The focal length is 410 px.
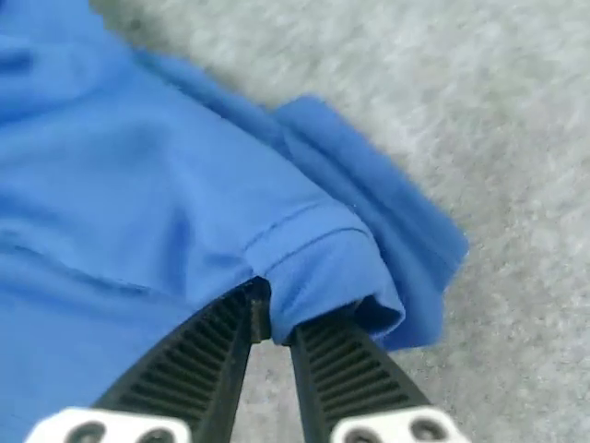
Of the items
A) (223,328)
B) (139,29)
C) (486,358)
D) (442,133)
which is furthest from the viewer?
(486,358)

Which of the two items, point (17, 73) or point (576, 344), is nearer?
point (17, 73)

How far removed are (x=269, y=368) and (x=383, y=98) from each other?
130mm

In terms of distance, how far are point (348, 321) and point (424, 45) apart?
12.9cm

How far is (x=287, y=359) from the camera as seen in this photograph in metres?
0.190

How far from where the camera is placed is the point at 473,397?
21.0cm

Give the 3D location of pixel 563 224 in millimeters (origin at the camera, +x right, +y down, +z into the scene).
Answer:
(128, 1, 206)

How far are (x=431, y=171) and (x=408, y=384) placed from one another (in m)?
0.122

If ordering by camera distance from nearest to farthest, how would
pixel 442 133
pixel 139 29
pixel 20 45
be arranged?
pixel 20 45
pixel 139 29
pixel 442 133

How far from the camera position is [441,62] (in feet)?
0.598

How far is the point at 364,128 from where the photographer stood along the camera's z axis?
0.180 m

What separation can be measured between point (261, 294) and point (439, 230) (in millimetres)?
90

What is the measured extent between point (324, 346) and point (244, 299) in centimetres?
3.0

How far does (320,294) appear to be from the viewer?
0.113m

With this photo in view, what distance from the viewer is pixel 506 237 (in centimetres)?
20.1

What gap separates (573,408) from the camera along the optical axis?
0.223 m

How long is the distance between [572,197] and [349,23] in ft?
0.447

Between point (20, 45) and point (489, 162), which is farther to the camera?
point (489, 162)

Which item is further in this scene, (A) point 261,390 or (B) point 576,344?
(B) point 576,344

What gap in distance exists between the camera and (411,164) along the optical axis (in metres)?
0.187

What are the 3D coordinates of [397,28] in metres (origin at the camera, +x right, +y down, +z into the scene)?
(0.040, -0.082, 0.177)

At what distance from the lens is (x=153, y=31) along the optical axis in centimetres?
15.9

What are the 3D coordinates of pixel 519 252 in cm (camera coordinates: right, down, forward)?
(10.5, 1.5, 20.3)
